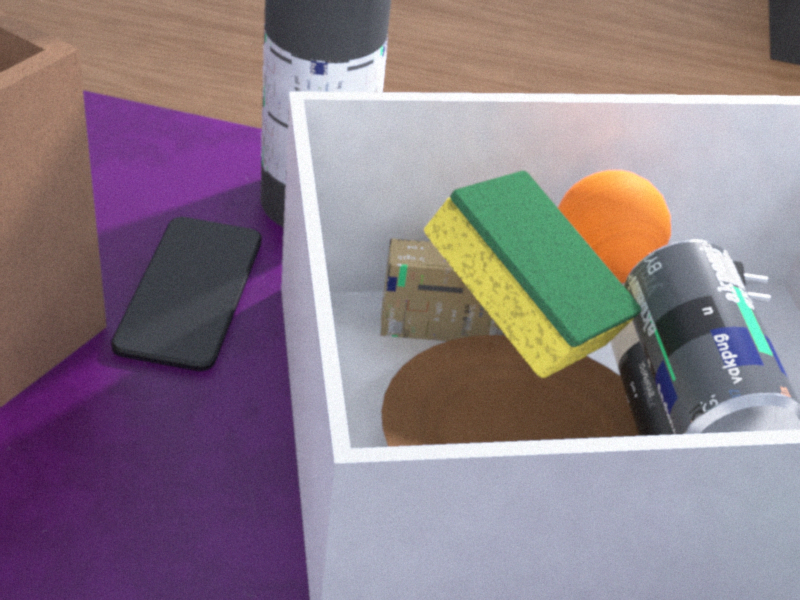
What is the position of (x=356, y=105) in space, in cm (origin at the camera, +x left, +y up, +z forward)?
(2.8, 12.4, 73.8)

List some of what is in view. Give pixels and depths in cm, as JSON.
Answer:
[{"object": "box", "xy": [429, 297], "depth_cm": 79.2}, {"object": "can", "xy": [708, 344], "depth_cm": 60.6}]

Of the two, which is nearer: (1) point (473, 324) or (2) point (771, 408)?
(2) point (771, 408)

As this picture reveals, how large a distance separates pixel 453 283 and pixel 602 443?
0.259 meters

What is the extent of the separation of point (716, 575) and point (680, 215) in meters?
0.301

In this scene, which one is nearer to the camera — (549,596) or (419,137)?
(549,596)

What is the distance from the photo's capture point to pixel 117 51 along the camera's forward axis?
7.447 ft

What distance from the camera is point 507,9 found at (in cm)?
255.2

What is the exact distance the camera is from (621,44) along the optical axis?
2.489m

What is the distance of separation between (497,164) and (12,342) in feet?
1.104

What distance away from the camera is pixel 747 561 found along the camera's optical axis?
62.4 cm

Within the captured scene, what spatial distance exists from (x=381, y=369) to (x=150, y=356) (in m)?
0.156

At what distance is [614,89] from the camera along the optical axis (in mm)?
2352

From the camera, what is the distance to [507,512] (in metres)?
0.562

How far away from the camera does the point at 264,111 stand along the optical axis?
854 millimetres

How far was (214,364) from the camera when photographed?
2.571 ft

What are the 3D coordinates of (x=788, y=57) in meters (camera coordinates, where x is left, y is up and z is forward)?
(-0.837, 0.522, 2.489)

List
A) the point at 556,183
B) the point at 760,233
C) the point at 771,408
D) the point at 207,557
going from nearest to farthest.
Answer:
the point at 771,408
the point at 207,557
the point at 556,183
the point at 760,233
